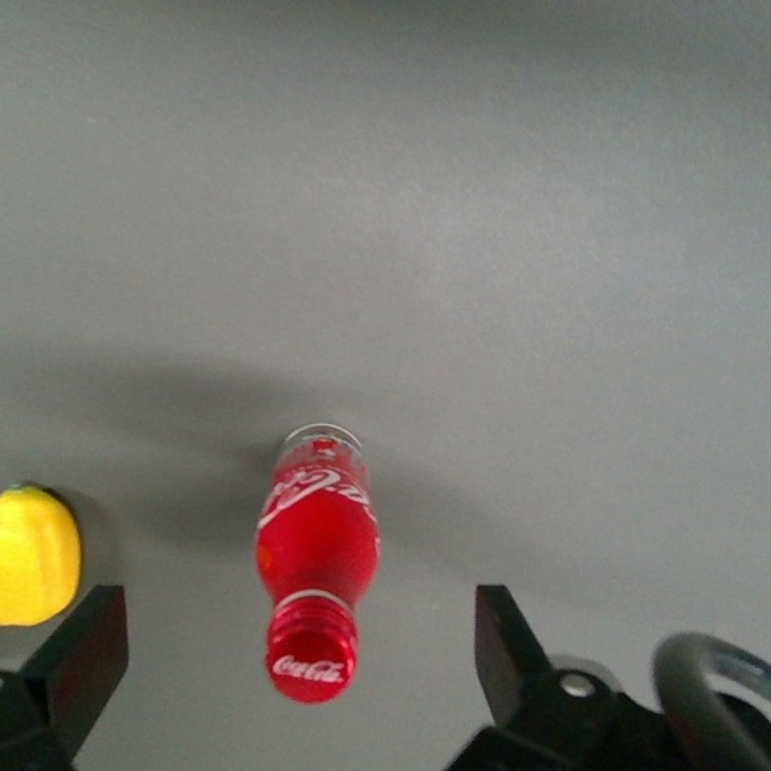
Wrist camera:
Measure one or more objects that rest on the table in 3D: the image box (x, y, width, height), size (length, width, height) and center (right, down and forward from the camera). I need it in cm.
red coca-cola bottle: [255, 424, 124, 280], [3.9, 3.8, 18.1], [-2.8, 5.0, 25.5] cm

